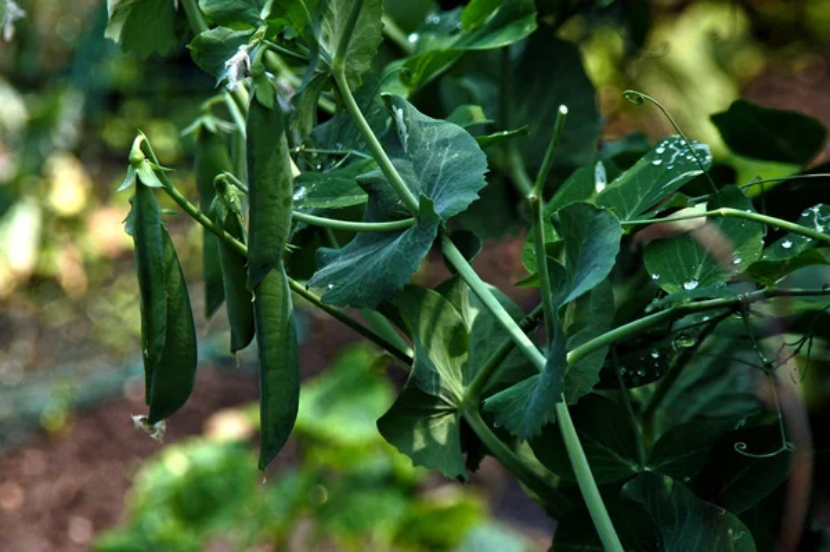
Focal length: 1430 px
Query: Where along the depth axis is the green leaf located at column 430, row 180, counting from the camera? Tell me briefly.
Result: Approximately 18.9 inches.
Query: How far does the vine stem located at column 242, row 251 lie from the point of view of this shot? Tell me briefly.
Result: 18.7 inches.
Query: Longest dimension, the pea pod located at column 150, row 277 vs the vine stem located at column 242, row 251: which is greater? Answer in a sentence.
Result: The vine stem is physically larger.
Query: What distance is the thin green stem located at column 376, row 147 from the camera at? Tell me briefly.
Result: Approximately 18.0 inches.
